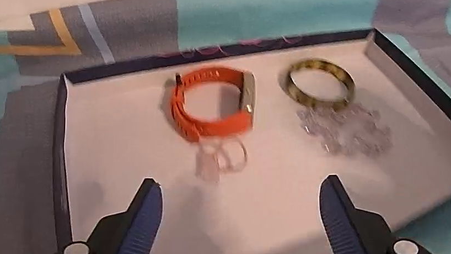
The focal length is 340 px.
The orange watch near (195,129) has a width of six centimetres.
